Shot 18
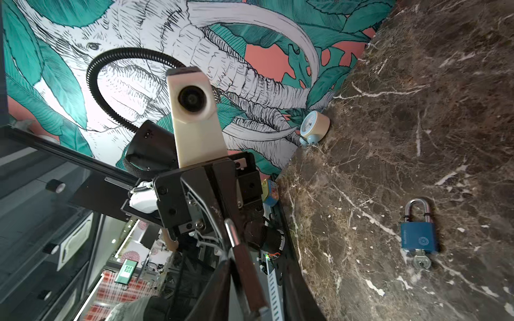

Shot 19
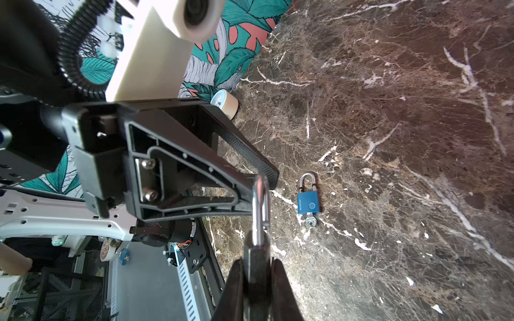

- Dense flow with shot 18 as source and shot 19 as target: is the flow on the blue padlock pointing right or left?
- Left.
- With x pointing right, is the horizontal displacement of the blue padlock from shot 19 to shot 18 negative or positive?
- Positive.
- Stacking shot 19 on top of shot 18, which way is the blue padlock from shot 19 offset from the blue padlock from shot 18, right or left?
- Left.
